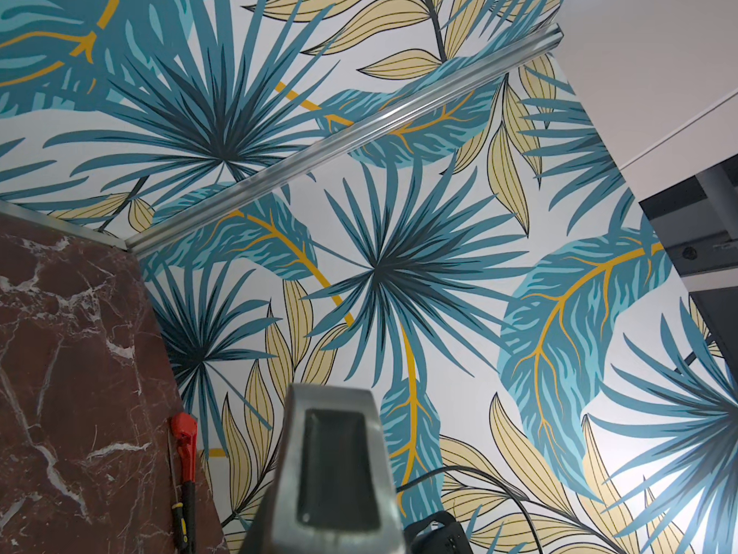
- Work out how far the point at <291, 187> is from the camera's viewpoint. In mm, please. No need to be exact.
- 771 millimeters
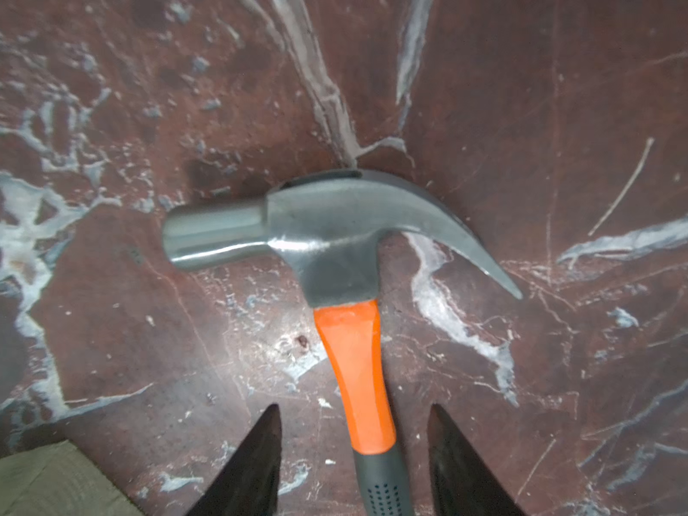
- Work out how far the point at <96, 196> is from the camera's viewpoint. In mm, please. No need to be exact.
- 103 millimeters
